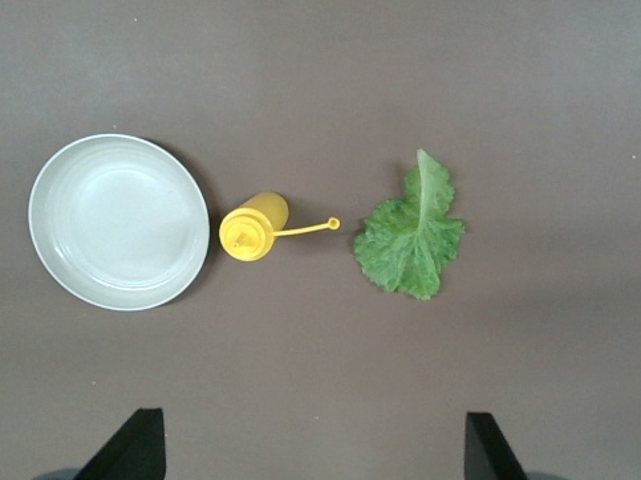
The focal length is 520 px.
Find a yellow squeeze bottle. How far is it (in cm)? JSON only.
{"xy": [252, 232], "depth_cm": 43.7}
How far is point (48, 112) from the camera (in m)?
0.559
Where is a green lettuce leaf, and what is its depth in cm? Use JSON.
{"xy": [410, 235], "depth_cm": 57.3}
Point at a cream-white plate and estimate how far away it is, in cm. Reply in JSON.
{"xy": [117, 222], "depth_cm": 58.1}
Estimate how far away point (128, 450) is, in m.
0.126
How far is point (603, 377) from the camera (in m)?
0.641
